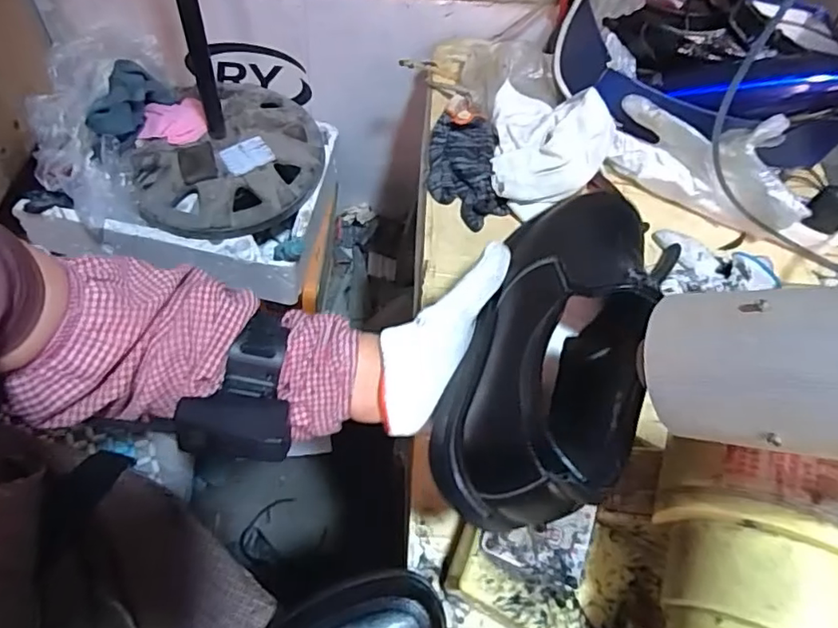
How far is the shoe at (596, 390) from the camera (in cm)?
35.9
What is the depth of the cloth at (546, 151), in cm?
63.3
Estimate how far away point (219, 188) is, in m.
0.791
